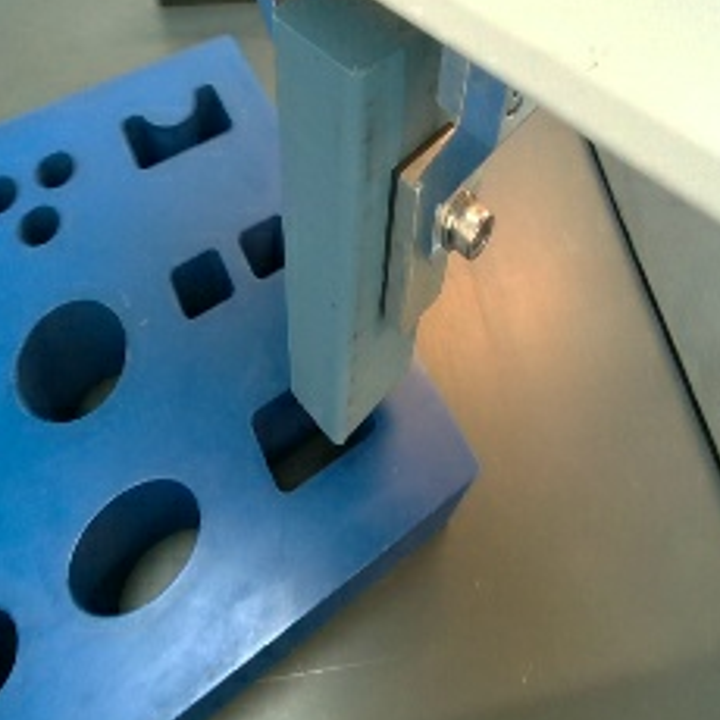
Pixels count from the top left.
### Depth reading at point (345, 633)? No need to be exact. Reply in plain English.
It's roughly 21 cm from the lens.

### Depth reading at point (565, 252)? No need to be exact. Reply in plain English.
It's roughly 30 cm from the lens.

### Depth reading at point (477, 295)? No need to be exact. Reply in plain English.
It's roughly 28 cm from the lens.

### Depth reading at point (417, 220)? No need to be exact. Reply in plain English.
It's roughly 12 cm from the lens.

